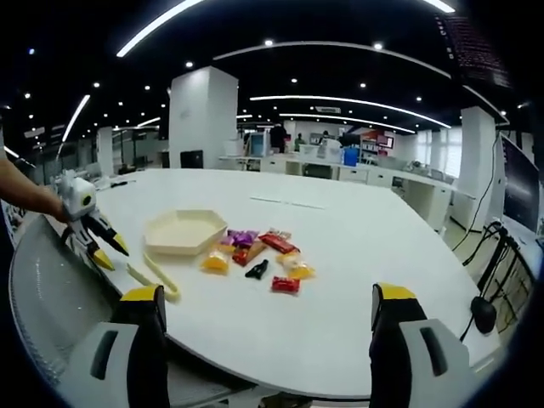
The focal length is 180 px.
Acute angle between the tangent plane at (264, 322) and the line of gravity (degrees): 90
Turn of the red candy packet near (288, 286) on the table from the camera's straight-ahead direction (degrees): 80
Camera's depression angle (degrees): 19
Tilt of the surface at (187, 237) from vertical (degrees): 89
